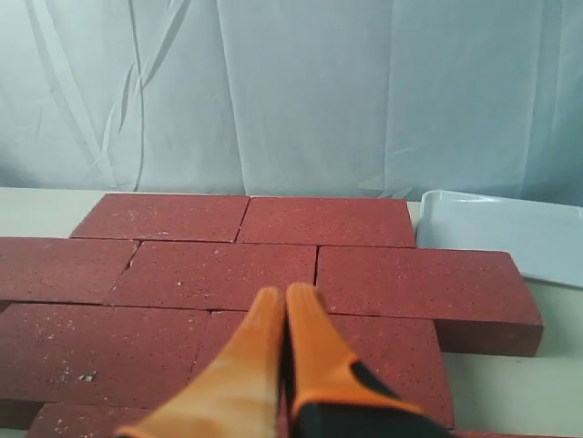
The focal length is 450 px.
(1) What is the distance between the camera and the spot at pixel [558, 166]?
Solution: roughly 0.726 meters
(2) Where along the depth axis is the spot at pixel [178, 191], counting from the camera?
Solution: roughly 0.848 meters
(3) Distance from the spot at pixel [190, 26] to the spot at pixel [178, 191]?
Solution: roughly 0.303 meters
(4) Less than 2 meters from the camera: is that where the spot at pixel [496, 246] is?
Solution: yes
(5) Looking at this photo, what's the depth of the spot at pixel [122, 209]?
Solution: roughly 0.691 meters
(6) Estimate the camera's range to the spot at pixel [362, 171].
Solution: roughly 0.774 meters
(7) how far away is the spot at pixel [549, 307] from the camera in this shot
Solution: roughly 0.550 meters
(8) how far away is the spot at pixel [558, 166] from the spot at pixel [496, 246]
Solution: roughly 0.196 meters
